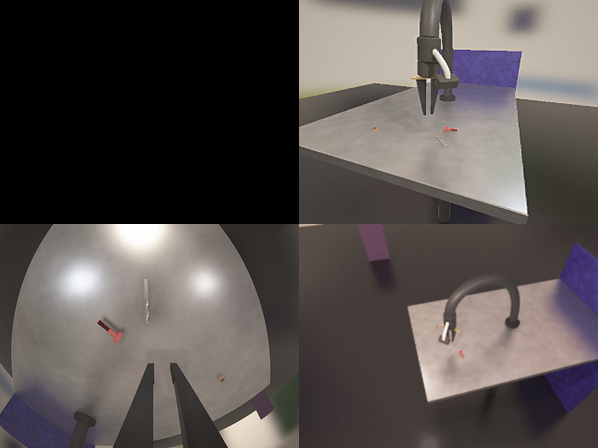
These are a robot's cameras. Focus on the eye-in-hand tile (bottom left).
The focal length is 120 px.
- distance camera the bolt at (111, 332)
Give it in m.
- About 0.177 metres.
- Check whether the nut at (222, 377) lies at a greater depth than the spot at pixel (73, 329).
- Yes.
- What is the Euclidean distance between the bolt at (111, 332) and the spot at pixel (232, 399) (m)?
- About 0.386 metres.
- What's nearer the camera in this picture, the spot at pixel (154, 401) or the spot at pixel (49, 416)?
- The spot at pixel (154, 401).
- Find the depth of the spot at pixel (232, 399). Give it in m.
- About 0.287 metres.
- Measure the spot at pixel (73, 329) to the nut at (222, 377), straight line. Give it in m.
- About 0.313 metres.
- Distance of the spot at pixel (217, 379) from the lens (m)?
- About 0.240 metres.
